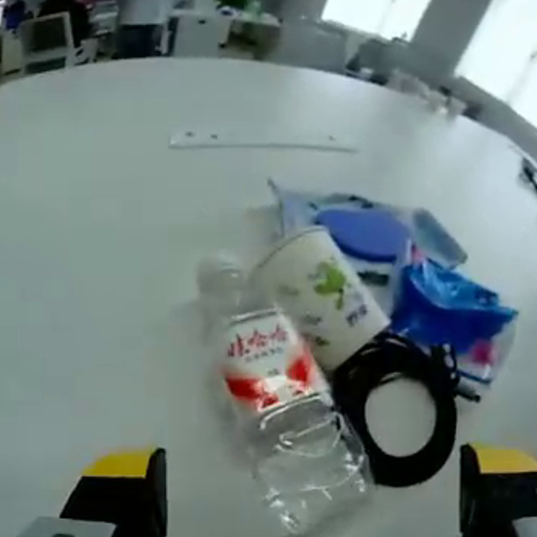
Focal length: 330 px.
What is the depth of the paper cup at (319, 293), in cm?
20.6
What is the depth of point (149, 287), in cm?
23.1
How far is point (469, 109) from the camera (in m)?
1.996
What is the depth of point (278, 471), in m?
0.178
